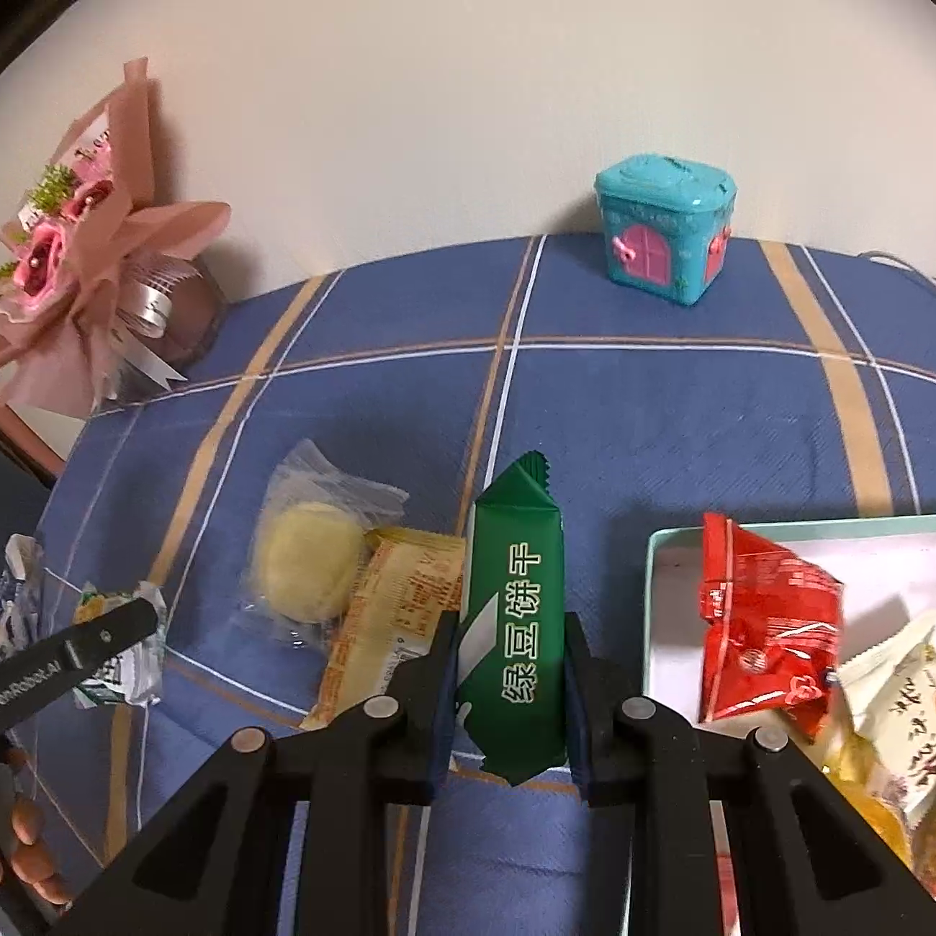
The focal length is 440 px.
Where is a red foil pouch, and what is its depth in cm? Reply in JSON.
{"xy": [762, 627], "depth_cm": 11.8}
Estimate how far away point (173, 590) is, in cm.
23.5
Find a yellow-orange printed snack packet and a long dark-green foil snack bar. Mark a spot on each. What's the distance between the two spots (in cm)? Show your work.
Yellow-orange printed snack packet: at (392, 613), depth ~ 16.3 cm
Long dark-green foil snack bar: at (514, 620), depth ~ 10.2 cm
Difference across the image ~ 4.7 cm
Depth difference = 16.3 - 10.2 = 6.1 cm
Distance = sqrt(difference across the image**2 + depth difference**2) = sqrt(4.7**2 + 6.1**2) = 7.7 cm
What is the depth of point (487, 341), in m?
0.27
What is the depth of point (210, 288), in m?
0.38
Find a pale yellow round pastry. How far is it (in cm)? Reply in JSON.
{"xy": [312, 569], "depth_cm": 18.3}
